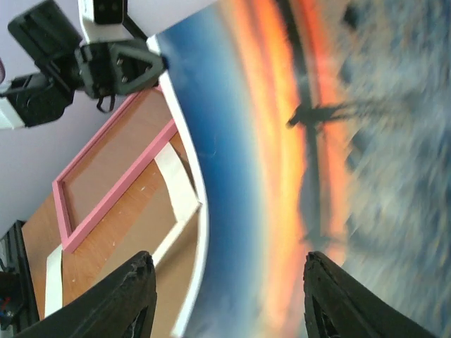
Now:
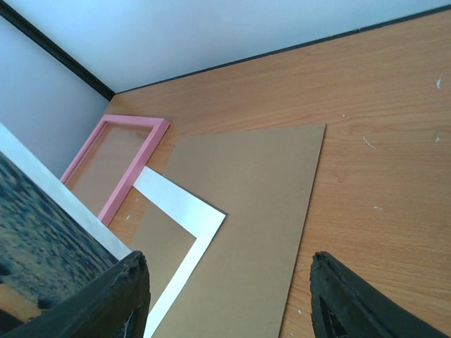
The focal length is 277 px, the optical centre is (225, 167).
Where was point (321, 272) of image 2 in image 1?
on the gripper
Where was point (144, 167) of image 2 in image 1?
[167, 144]
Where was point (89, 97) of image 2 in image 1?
hidden
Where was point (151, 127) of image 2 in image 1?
hidden
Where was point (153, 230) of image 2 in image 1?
[159, 209]
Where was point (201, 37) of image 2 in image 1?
hidden
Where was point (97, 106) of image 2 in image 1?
hidden
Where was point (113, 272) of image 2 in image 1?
on the gripper
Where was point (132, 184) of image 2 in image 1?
[153, 158]
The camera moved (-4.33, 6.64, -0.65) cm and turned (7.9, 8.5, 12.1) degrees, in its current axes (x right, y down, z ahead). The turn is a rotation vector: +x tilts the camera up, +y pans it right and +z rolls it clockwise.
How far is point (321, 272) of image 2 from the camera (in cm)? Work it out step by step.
Match in image 1: it moves with the camera, so can't triangulate
Depth by eye: about 8.2 cm
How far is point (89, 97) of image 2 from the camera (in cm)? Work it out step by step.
Match in image 1: hidden, so can't triangulate
Depth by eye: about 96.1 cm
